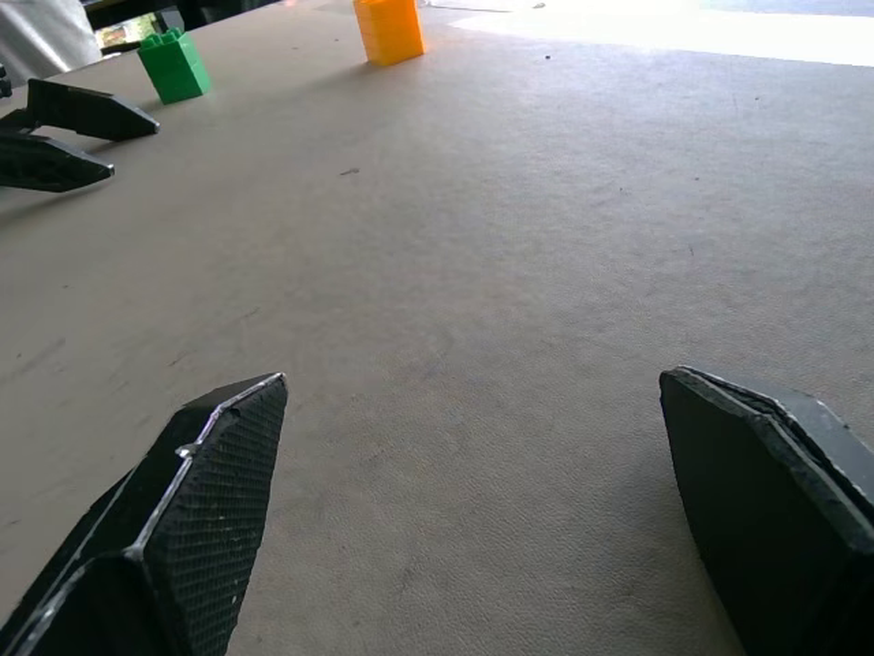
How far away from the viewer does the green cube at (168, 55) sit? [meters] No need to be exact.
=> Approximately 0.38 meters.
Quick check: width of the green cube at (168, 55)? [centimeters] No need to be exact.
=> Approximately 4 centimeters.
